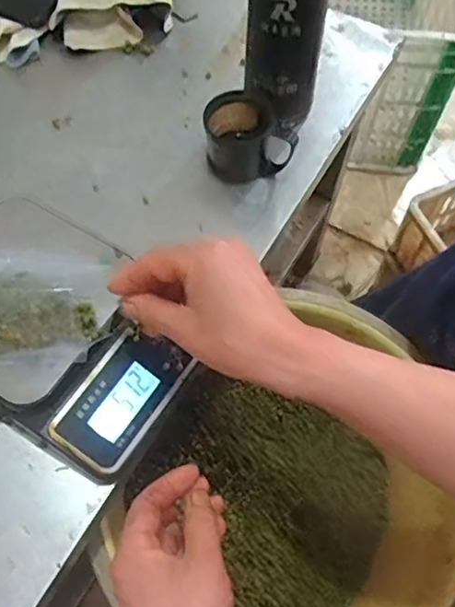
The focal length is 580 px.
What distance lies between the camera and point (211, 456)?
0.614 m

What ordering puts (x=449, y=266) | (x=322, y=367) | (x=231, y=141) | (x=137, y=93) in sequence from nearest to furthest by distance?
1. (x=322, y=367)
2. (x=449, y=266)
3. (x=231, y=141)
4. (x=137, y=93)

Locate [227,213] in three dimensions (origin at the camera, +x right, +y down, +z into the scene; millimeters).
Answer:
(-1, -82, 549)

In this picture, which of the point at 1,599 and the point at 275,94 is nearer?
the point at 1,599

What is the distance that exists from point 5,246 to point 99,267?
79 millimetres

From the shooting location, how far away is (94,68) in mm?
645

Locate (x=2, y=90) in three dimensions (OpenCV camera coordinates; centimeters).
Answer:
(-23.8, -22.4, 62.4)

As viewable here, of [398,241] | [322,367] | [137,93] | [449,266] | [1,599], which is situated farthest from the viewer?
[398,241]

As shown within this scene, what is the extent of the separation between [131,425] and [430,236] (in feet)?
1.777

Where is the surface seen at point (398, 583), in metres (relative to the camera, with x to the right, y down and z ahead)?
(0.170, 0.279, 0.572)

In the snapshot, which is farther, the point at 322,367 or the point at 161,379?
the point at 161,379

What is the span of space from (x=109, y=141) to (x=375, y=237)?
660 millimetres

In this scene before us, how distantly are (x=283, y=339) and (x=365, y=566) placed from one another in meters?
0.406

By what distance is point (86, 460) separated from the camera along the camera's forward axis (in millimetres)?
410

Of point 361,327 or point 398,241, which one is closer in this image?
point 361,327

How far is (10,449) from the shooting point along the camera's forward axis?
436 mm

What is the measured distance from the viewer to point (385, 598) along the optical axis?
1.861ft

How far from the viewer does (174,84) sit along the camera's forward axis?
2.114ft

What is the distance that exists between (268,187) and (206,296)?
0.820ft

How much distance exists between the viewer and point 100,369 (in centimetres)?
43.3

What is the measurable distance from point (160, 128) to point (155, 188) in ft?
0.270

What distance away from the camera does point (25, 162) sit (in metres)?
0.579

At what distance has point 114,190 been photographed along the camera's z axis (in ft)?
1.859
